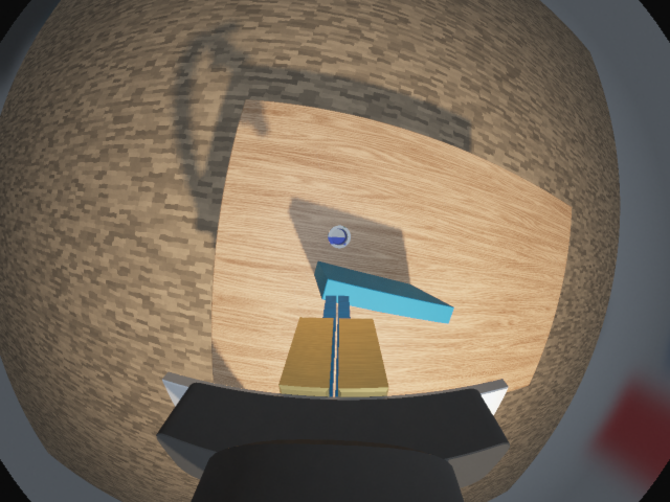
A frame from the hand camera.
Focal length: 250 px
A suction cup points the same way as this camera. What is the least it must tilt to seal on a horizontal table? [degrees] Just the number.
10

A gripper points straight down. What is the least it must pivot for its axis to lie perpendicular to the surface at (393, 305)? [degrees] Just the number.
0

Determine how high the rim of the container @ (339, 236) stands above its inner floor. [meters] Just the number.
0.019

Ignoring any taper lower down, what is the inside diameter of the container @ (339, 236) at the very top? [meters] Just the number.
0.028

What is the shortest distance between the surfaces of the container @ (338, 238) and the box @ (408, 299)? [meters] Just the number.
0.031

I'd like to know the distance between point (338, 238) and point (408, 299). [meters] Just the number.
0.174

